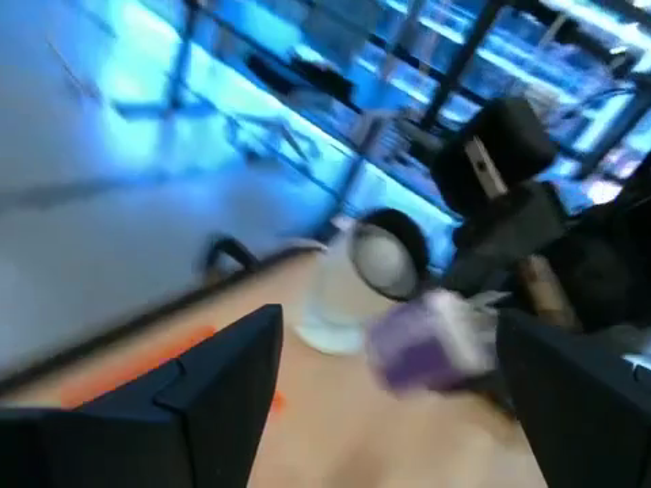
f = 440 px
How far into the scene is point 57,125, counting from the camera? 2.29 m
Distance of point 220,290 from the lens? 0.57 m
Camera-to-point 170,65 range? 3.45 m
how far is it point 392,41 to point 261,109 1.09 m
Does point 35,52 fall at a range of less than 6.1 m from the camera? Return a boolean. true
